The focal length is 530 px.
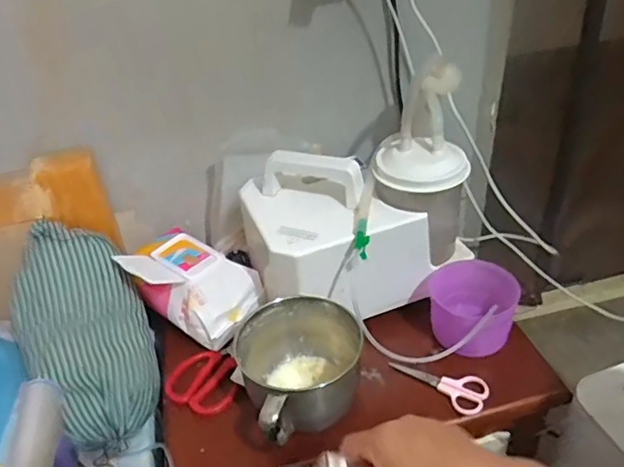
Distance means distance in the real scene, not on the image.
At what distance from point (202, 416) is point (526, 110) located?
804 mm

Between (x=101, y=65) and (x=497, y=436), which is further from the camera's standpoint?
(x=101, y=65)

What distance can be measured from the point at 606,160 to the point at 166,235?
3.279 feet

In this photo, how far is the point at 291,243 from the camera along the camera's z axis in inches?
24.66

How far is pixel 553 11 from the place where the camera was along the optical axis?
3.100 feet

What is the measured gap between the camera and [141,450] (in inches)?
26.14

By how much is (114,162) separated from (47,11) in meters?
0.221

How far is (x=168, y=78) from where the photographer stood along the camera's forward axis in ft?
2.642

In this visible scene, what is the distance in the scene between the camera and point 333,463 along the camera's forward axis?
38.3cm

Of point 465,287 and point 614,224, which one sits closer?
point 465,287

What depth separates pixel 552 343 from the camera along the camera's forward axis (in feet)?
3.944

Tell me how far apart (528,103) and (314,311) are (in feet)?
2.122

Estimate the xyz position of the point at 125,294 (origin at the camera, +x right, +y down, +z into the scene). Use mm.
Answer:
(-243, 79, 696)

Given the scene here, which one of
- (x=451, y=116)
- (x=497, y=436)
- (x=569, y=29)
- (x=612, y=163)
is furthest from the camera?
(x=612, y=163)

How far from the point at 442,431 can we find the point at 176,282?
0.411 m

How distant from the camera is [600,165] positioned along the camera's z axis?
1237 mm

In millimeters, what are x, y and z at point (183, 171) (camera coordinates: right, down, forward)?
(-199, -96, 826)

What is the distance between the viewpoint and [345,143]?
0.789m

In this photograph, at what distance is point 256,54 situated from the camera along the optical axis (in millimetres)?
788

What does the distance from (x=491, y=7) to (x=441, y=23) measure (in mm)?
68

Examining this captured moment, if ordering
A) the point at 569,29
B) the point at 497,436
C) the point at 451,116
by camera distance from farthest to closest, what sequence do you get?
1. the point at 569,29
2. the point at 451,116
3. the point at 497,436

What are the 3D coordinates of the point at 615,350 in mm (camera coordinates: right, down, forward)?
(625, 243, 1103)

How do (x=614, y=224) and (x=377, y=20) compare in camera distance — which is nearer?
(x=377, y=20)
